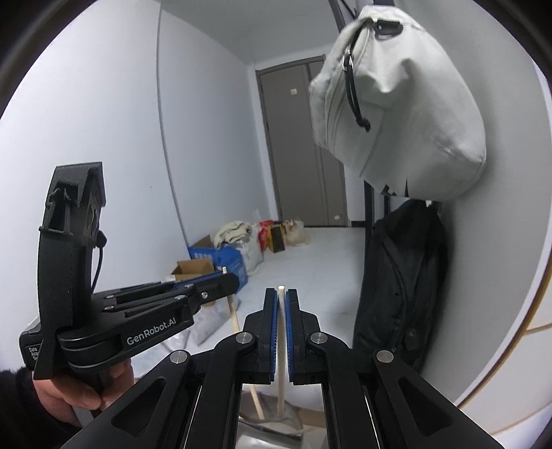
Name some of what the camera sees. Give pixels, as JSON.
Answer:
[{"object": "holder", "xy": [276, 418]}]

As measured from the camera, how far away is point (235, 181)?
1.906 meters

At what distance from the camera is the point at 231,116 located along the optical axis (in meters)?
1.782

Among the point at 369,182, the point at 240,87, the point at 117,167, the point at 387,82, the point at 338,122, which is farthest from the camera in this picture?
the point at 240,87

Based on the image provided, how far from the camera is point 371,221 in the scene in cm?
80.8

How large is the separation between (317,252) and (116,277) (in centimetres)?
156.7

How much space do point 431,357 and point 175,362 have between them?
44.6 cm

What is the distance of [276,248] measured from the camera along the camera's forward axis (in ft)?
6.573

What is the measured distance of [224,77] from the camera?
1.588m

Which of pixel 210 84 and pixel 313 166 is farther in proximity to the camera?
pixel 313 166

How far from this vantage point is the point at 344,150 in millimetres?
241

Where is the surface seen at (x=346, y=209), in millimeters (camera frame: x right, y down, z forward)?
(727, -354, 2315)

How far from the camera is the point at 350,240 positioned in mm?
2029

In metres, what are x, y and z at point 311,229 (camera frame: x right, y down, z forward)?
(0.344, -0.127, 2.436)

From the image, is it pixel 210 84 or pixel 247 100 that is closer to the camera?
pixel 210 84

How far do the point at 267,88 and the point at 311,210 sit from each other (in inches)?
62.88

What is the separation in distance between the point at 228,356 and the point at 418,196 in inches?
11.17

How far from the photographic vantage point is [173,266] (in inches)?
48.37
